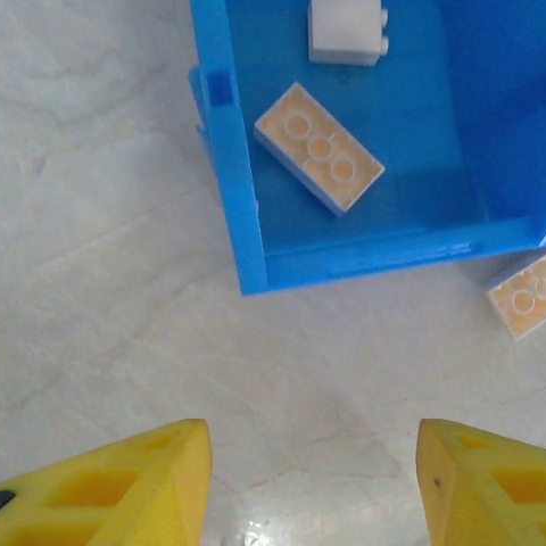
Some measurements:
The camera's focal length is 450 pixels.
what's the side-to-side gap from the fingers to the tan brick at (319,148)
0.4 centimetres right
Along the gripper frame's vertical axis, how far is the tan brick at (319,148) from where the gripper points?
3.0 centimetres up
